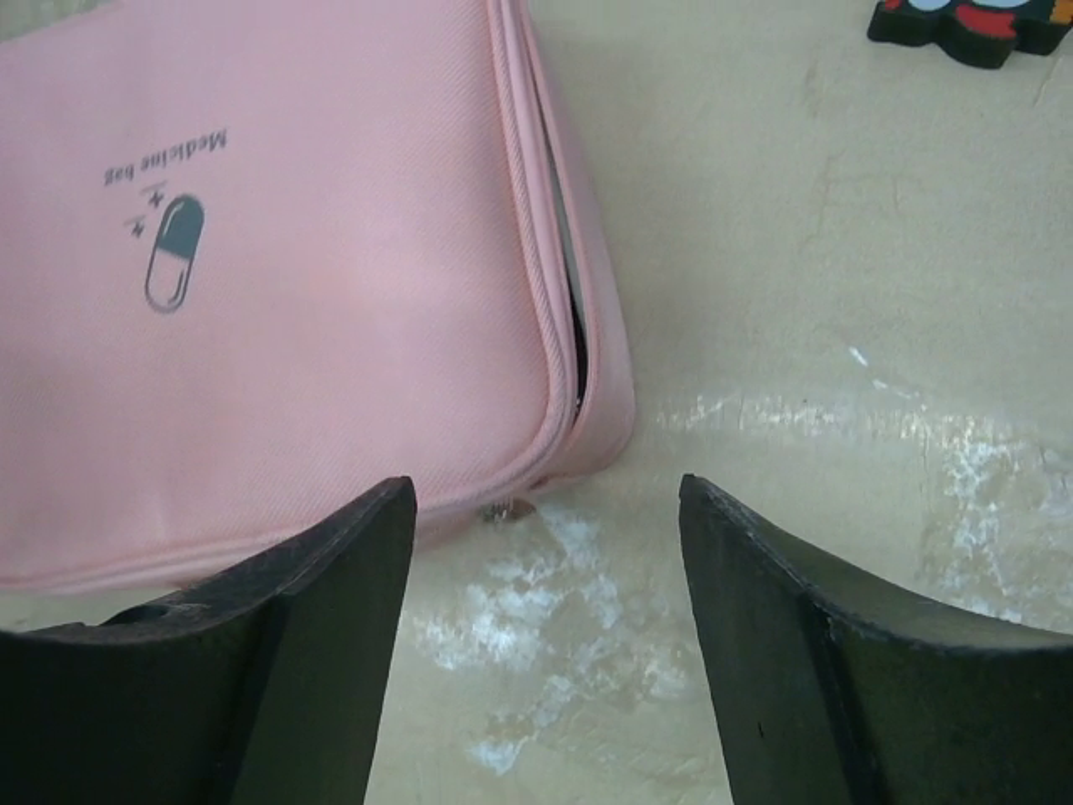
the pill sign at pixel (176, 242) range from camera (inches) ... 8.7
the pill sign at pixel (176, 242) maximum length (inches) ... 1.6
